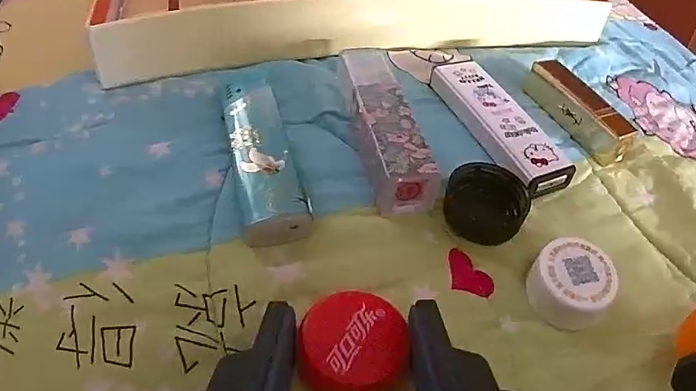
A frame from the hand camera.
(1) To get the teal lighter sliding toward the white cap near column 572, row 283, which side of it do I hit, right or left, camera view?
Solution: Left
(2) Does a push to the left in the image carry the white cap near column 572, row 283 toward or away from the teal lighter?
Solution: Toward
